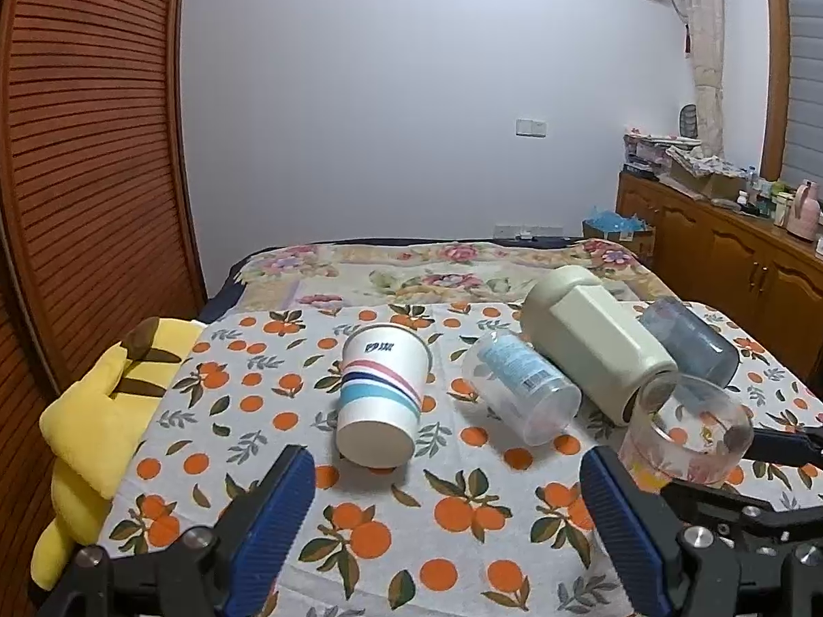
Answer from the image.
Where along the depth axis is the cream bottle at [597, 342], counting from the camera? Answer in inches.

Around 12.2 inches

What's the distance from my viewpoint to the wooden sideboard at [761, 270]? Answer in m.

Around 1.280 meters

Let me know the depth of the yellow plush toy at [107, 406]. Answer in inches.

Around 14.8 inches

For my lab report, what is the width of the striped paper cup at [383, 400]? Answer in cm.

Around 5.5 centimeters

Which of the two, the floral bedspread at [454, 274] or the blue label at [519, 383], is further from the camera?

The floral bedspread

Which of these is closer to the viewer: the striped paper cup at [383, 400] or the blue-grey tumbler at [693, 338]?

The striped paper cup

